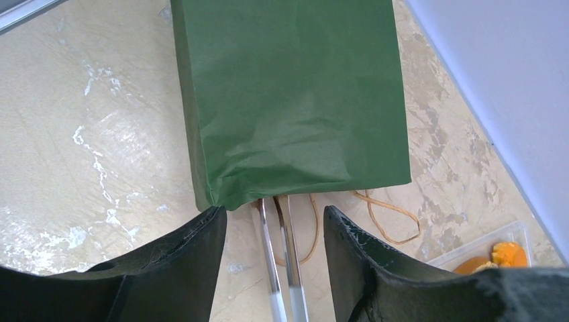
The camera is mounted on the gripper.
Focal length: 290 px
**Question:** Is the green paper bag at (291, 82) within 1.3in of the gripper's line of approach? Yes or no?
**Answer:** yes

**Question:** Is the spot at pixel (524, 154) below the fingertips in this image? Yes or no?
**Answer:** no

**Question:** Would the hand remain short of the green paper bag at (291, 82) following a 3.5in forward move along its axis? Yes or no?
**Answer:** yes

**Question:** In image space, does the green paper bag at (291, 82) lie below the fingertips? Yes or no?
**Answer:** no

